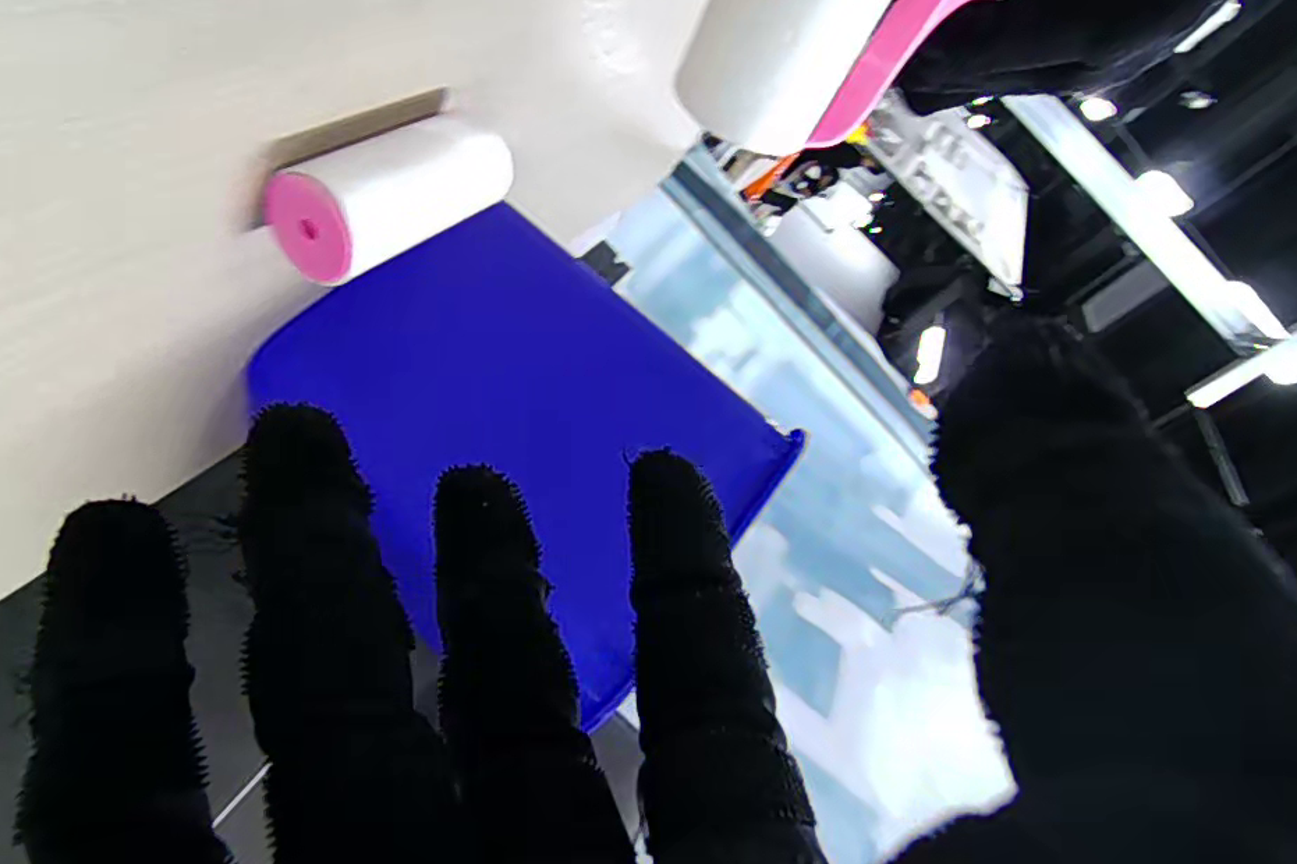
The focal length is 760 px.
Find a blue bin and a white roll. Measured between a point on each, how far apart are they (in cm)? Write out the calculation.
Blue bin: at (477, 357), depth ≈ 40.8 cm
White roll: at (358, 204), depth ≈ 27.3 cm
Gap in the image plane ≈ 4.6 cm
Depth gap = 40.8 - 27.3 = 13.5 cm
Total distance = √(gap in the image plane² + depth gap²) = √(4.6² + 13.5²) = 14.3 cm
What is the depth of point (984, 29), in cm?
22.0
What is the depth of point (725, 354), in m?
0.999
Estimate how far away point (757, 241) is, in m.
1.052
